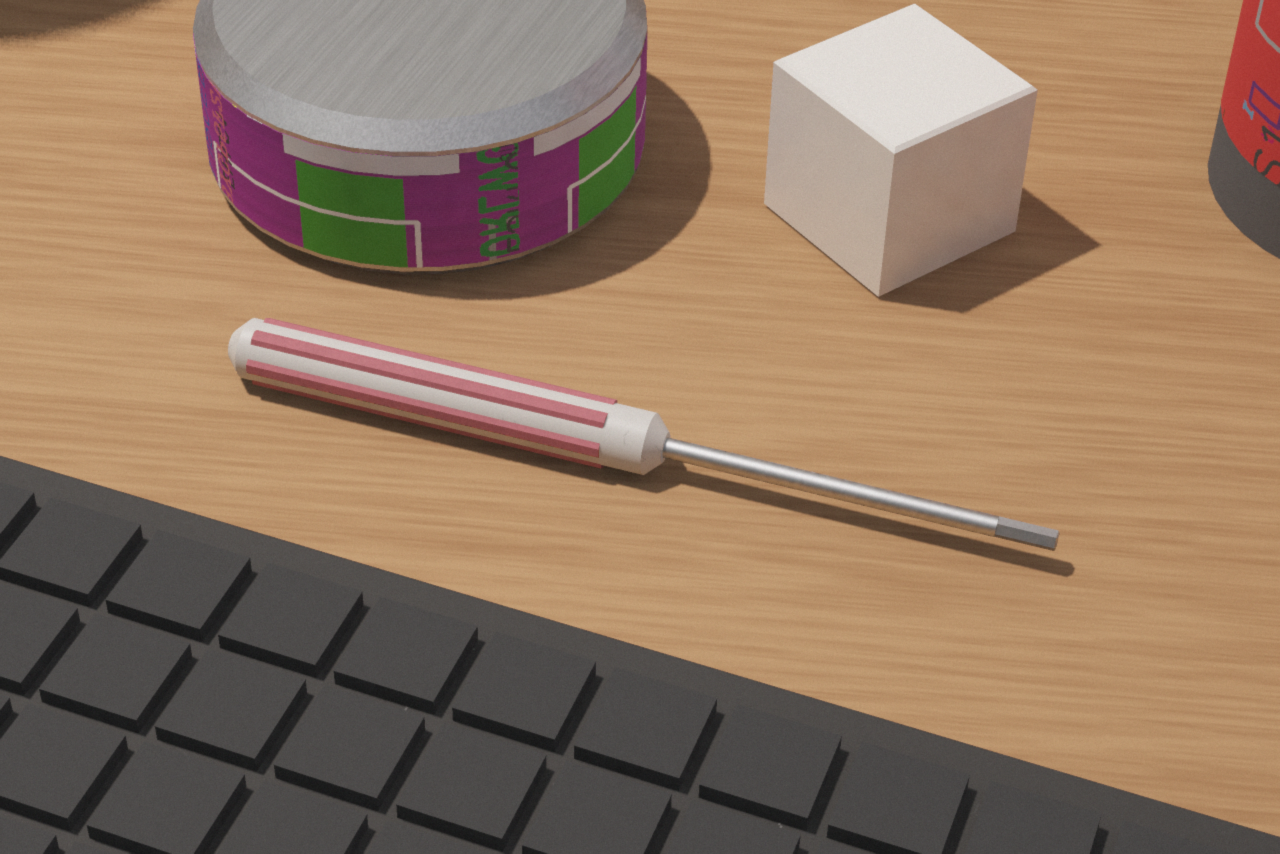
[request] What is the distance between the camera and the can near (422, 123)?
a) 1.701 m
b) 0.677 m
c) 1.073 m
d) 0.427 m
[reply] d
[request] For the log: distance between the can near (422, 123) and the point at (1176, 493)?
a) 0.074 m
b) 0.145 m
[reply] b
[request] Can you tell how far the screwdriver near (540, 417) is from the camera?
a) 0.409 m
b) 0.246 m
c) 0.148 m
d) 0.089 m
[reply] a
